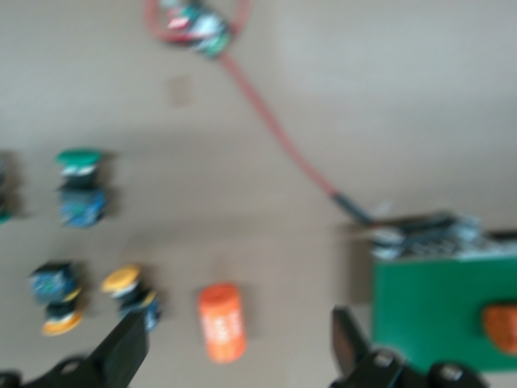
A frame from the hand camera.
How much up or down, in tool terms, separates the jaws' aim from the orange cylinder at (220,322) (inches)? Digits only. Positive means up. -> -3.8
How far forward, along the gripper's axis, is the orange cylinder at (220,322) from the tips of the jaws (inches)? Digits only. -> 7.2
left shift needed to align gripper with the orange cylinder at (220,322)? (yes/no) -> yes
